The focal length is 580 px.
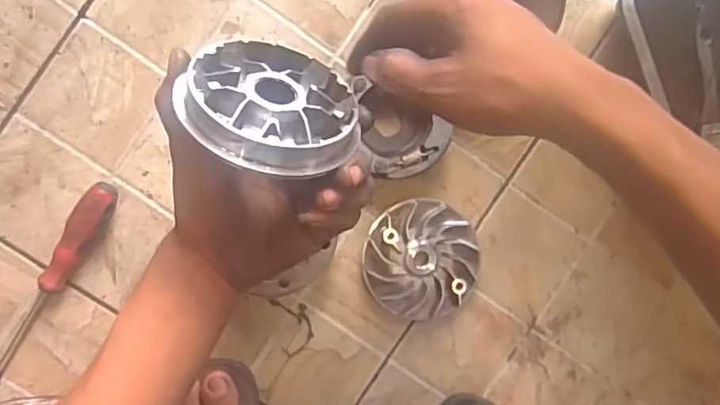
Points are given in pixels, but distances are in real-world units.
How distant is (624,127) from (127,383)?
298 mm

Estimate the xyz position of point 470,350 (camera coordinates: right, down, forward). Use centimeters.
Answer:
(10.3, 14.0, 55.6)

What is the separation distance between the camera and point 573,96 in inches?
11.18

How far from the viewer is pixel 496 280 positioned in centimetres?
56.5

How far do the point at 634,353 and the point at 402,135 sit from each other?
0.321 meters

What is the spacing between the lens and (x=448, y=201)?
551 millimetres

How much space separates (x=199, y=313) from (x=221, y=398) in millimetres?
180

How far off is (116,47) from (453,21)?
1.069ft

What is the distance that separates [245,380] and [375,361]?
0.122 metres

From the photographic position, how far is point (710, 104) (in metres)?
0.582

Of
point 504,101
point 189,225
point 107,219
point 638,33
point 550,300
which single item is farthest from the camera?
point 550,300

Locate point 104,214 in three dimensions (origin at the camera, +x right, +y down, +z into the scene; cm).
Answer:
(-21.5, 1.0, 46.7)

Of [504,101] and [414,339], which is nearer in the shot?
[504,101]

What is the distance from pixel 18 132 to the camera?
0.475 metres

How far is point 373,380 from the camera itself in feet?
1.800

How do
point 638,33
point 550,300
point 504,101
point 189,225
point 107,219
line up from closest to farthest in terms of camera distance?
point 504,101
point 189,225
point 107,219
point 638,33
point 550,300

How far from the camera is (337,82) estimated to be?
0.339 metres

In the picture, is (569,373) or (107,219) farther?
(569,373)

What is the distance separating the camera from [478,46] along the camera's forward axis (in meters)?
0.290

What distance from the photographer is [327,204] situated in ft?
1.017

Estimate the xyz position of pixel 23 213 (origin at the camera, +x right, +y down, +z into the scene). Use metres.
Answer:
(-0.294, 0.010, 0.480)

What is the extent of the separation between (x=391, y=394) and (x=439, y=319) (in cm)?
8.4
